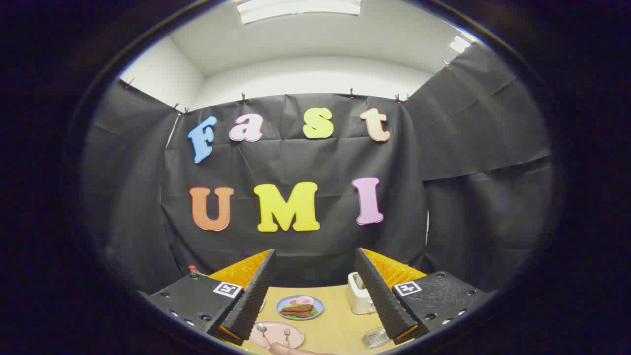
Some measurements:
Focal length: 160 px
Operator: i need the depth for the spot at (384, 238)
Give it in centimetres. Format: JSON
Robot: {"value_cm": 84.5}
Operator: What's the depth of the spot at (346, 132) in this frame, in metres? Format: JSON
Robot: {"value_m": 1.010}
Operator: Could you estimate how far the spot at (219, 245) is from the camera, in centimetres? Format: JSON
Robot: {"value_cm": 74.3}
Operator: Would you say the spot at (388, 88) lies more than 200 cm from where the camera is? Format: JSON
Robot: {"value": false}
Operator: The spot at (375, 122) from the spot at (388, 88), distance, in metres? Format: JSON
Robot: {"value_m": 0.601}
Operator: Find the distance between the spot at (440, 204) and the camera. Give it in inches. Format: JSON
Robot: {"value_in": 28.7}
